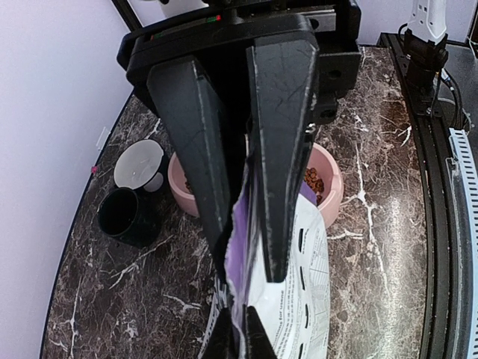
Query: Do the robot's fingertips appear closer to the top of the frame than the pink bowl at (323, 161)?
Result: No
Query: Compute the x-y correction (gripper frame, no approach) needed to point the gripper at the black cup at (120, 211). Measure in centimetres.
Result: Left by 20.7 cm / down by 13.8 cm
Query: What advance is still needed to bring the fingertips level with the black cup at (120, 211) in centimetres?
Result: 30.9 cm
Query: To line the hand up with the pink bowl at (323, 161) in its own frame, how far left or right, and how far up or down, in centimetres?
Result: Right by 13.6 cm / down by 4.0 cm
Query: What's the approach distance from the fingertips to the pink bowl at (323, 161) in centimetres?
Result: 30.1 cm
